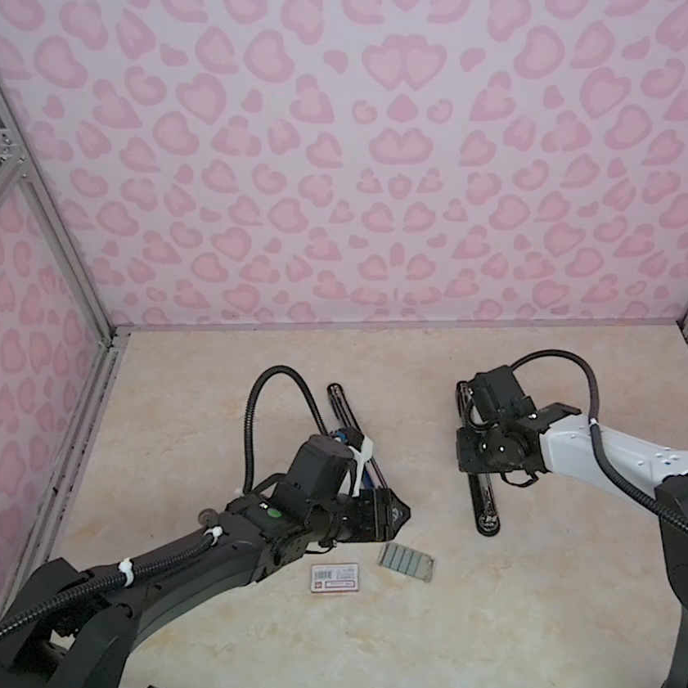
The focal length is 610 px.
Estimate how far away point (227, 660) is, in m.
0.832
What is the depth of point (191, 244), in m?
1.106
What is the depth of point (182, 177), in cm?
101.3
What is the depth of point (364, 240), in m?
1.116
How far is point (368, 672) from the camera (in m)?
0.821
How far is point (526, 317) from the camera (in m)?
1.259
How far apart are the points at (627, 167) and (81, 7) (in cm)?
84.9
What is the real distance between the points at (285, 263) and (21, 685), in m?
0.837
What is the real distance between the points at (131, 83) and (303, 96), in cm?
25.1
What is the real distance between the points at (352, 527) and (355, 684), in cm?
23.2
